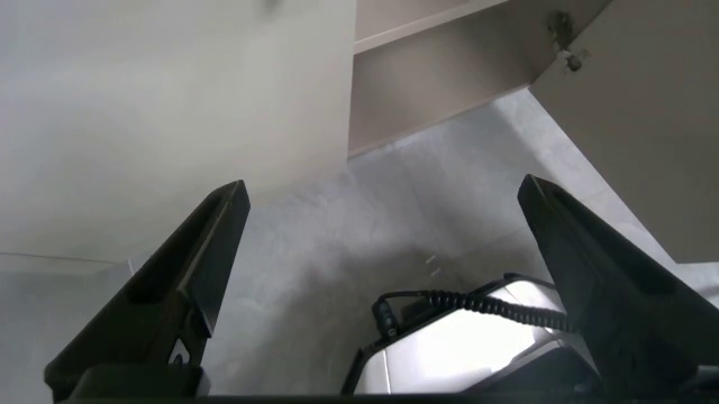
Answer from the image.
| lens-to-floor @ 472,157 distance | 75.4 centimetres. |
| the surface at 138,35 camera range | 19.6 centimetres. |
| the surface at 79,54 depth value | 19.0 centimetres. |
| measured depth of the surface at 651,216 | 58.7 centimetres. |
